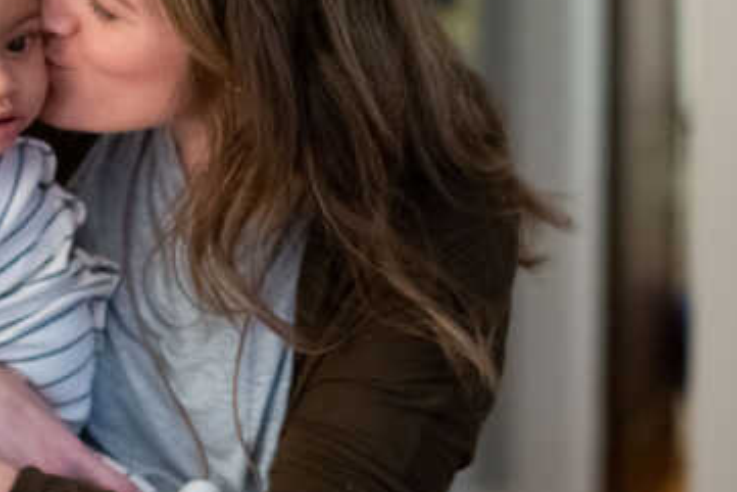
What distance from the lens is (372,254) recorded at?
4.02ft

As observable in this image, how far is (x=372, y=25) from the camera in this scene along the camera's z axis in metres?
1.27

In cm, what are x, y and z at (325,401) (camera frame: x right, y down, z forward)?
(-3, 10, 119)

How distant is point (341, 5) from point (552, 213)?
228 mm

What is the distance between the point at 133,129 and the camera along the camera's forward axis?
1317mm

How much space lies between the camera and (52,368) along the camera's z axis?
4.10ft

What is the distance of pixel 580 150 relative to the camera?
4.29 meters

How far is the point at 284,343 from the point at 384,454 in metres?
0.14

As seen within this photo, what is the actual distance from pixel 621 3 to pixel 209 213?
3220 mm

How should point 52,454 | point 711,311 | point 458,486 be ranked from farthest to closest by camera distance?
point 458,486, point 711,311, point 52,454

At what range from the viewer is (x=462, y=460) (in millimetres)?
1267

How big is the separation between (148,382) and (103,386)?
0.04 m

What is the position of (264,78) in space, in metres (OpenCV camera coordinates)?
(-0.07, -0.11, 1.24)

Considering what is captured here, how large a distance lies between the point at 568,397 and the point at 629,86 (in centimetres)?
76

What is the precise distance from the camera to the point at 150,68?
4.04 ft

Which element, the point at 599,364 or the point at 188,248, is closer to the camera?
the point at 188,248

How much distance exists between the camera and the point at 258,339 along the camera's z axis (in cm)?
128

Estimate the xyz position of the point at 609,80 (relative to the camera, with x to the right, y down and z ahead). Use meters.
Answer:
(0.57, -0.39, 4.35)

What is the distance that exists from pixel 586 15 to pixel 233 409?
311 centimetres

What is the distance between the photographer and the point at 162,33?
1.22 m

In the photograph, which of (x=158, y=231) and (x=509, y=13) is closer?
(x=158, y=231)

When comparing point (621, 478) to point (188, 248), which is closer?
point (188, 248)

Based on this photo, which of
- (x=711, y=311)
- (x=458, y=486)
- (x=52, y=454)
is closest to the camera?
(x=52, y=454)
